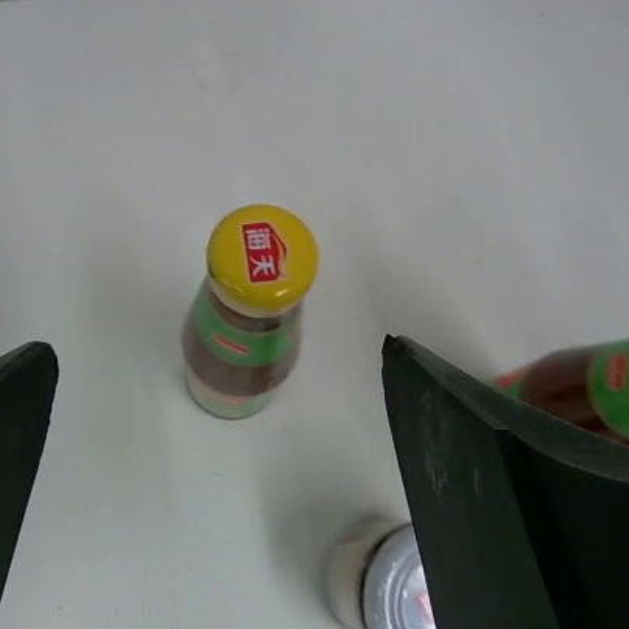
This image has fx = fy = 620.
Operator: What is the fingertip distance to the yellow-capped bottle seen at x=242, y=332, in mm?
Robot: 54 mm, roughly.
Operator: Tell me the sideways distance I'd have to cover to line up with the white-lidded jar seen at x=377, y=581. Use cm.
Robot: That's 5.9 cm right.
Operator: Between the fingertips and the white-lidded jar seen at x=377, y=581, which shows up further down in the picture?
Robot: In the picture, the white-lidded jar seen at x=377, y=581 appears further down.
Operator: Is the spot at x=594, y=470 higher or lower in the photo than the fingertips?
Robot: The spot at x=594, y=470 is lower in the photo.
